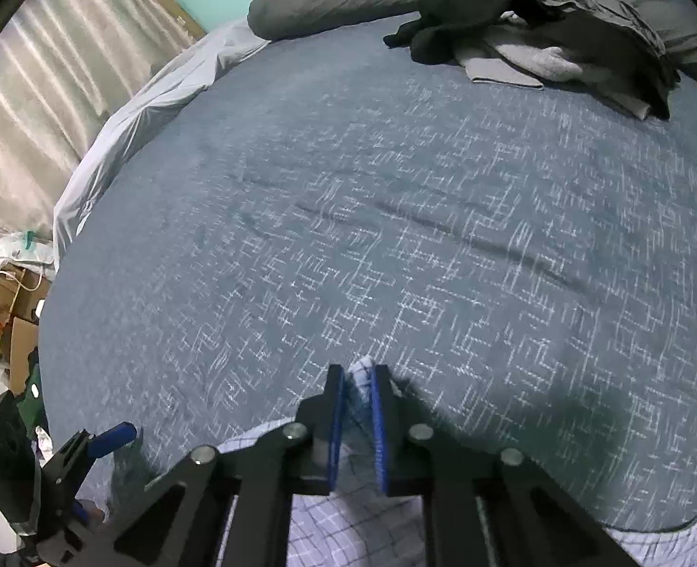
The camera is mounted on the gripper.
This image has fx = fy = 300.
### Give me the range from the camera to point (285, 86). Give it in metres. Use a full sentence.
Measured from the camera, point (285, 86) is 0.410 metres away.

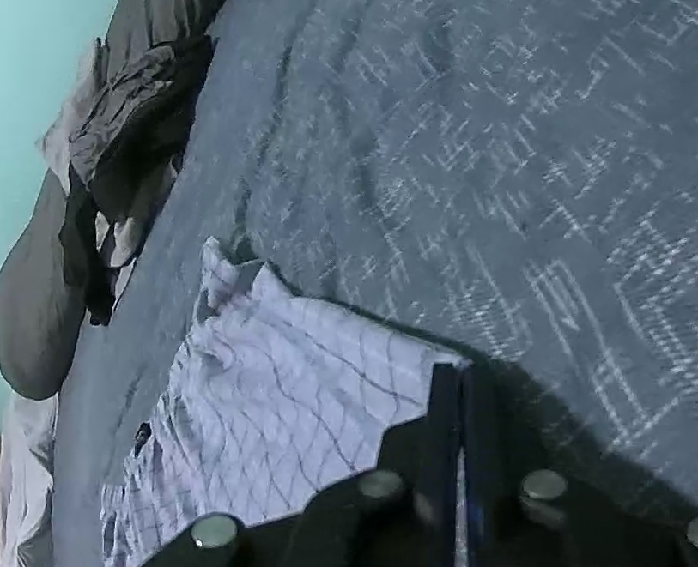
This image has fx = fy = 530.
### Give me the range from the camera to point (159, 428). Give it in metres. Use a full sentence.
Measured from the camera, point (159, 428) is 0.323 metres away.

